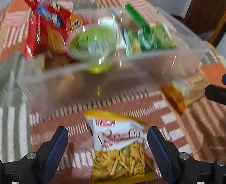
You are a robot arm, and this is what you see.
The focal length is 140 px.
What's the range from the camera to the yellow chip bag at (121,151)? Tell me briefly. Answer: Depth: 11.9 centimetres.
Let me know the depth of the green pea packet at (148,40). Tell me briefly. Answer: Estimated at 16.3 centimetres.
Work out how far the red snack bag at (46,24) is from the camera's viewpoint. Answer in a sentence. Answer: It's roughly 11.3 centimetres from the lens.
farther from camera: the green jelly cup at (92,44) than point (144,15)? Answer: No.
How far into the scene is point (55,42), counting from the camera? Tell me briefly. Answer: 12.1 centimetres from the camera.
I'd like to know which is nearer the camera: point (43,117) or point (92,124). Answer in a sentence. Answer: Pretty sure it's point (92,124).
